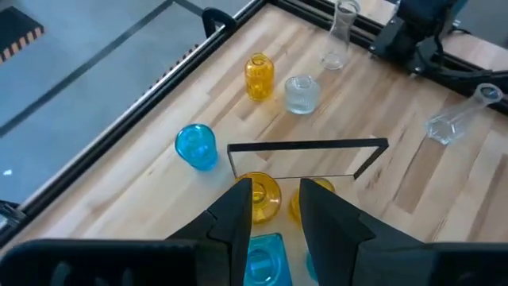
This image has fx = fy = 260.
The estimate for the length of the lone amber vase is 4 inches.
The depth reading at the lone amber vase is 20 inches.
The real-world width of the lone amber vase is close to 2 inches.
